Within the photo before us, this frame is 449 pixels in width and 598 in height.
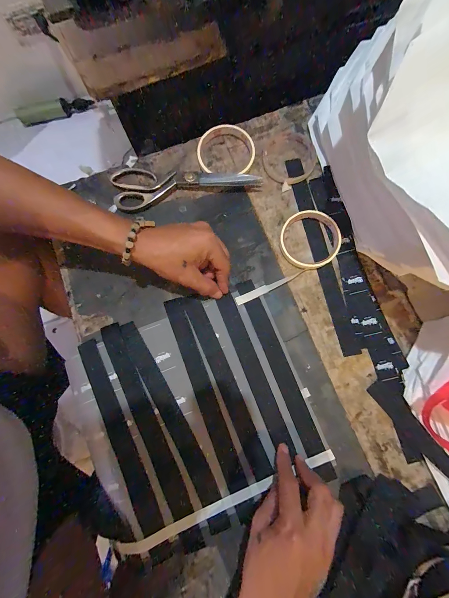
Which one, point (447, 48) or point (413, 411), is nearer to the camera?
point (447, 48)

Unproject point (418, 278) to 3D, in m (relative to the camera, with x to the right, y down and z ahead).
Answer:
(0.278, -0.029, 0.353)

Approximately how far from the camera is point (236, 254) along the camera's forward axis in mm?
367

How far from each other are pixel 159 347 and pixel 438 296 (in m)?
0.395

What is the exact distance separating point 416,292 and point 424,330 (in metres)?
0.054

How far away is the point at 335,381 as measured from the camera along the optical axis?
33.8cm

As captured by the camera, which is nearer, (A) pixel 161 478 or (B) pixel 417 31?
(B) pixel 417 31

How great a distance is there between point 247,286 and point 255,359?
105mm

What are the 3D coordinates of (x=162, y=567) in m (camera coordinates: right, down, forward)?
(-0.073, 0.317, 0.289)

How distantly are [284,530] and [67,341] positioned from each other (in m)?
0.737

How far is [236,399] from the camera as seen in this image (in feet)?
1.091

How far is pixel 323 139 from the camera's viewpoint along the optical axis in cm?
38.0

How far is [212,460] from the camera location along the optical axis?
31.6 cm

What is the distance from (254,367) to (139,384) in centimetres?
15.6

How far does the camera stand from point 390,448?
321mm

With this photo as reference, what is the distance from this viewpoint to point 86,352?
333 millimetres

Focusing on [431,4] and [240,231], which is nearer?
[431,4]

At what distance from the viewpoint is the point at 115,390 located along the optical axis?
1.054ft

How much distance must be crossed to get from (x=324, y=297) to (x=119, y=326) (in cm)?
29.8

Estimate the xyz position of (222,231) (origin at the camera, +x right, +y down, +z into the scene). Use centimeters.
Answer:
(-0.3, -10.4, 37.9)

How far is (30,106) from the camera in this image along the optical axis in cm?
84.3
